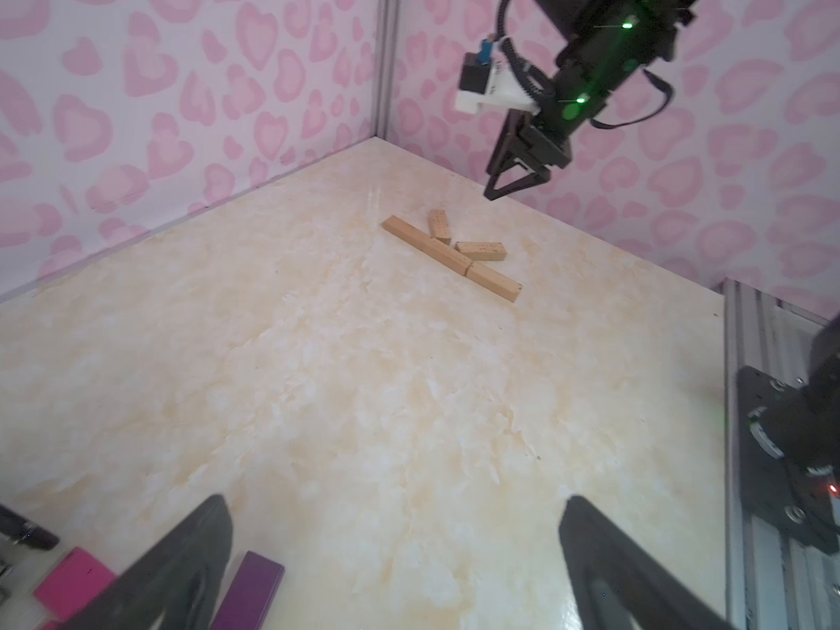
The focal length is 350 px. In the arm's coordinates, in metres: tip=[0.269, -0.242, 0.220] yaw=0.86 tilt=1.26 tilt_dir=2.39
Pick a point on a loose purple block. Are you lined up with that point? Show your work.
Loose purple block: at (250, 591)
Spot straight below the gripper: (357, 622)
Gap right in the image ≈ -0.074 m
Gap up in the image ≈ 0.014 m
Image right, in the arm's axes = (cos(yaw), sin(yaw)) = (cos(0.86), sin(0.86)) = (0.652, 0.758)
Image up, in the arm's axes = (-sin(yaw), cos(yaw)) = (-0.758, 0.652)
Move = gap right · image right + gap up · image up = -0.074 · (0.652, 0.758) + 0.014 · (-0.758, 0.652) = (-0.059, -0.047) m
New position = tip + move = (0.269, -0.242) + (-0.059, -0.047) = (0.210, -0.289) m
Length of the move = √((-0.059)² + (-0.047)²) = 0.075 m
Lined up (within 0.02 m)? 0.075 ≥ 0.02, so no
